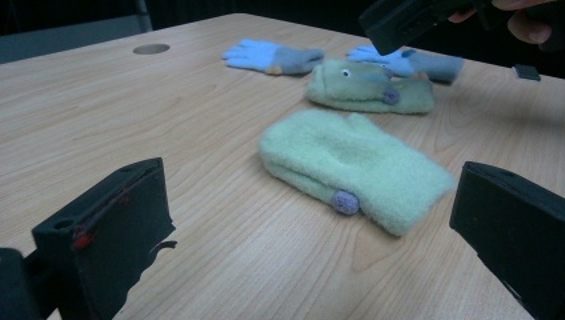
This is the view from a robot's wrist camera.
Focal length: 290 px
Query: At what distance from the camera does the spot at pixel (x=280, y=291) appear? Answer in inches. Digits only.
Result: 5
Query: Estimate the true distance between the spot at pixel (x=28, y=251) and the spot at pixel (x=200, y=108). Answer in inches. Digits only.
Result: 7
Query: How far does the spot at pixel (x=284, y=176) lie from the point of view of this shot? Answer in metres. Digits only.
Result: 0.18
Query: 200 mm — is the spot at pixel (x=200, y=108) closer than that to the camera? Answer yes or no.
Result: No
